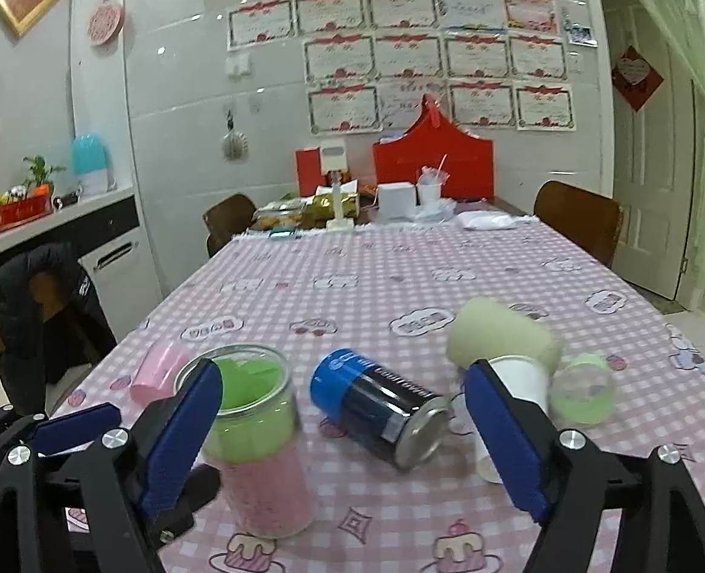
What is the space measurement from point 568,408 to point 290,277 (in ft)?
1.732

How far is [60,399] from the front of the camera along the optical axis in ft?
2.580

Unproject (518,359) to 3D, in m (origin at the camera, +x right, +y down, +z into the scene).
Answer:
(0.140, 0.062, 0.288)

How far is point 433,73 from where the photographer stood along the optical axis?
1.243 metres

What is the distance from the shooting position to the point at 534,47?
1155 millimetres

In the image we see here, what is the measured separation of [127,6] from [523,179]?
1.952 m

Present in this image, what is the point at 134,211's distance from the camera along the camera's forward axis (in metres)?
1.460

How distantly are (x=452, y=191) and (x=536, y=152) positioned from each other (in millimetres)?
491

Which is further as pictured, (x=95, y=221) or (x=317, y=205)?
(x=95, y=221)

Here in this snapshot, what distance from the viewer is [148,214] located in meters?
1.521

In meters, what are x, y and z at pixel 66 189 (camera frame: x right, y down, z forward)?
(-1.226, -0.401, 1.216)

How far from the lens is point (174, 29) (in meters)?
1.177

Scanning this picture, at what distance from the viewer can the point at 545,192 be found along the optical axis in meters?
1.084

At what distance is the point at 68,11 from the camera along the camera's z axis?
1037 millimetres

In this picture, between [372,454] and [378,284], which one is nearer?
[372,454]

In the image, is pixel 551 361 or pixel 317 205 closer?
pixel 551 361

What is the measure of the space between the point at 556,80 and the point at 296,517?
166.0 centimetres

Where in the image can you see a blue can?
(380, 410)
